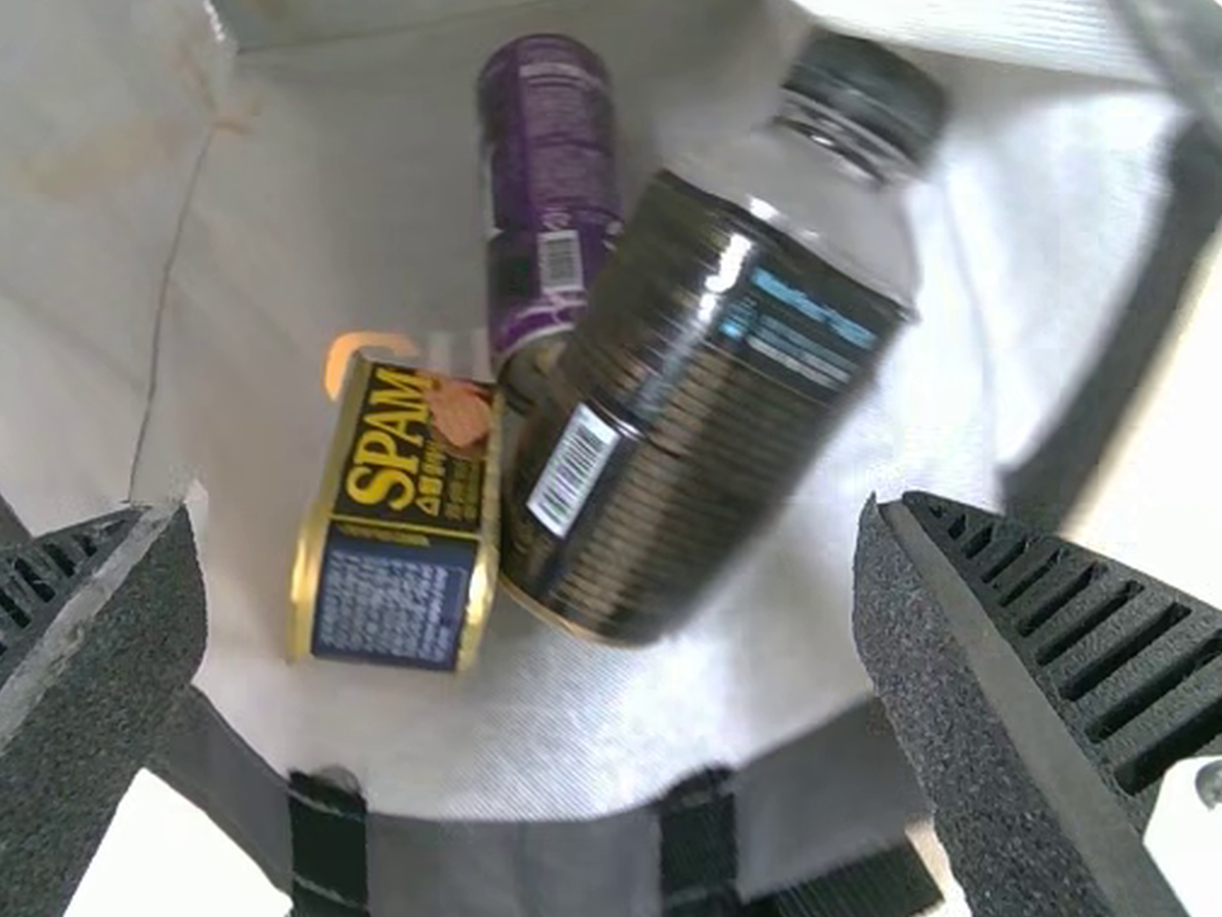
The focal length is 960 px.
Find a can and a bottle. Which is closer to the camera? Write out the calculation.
Can: at (398, 535), depth ≈ 24.9 cm
Bottle: at (753, 293), depth ≈ 21.5 cm
Compare the depths: 21.5 < 24.9
Closer to the camera: bottle
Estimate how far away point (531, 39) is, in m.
0.374
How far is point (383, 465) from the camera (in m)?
0.266
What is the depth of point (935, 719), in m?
0.091
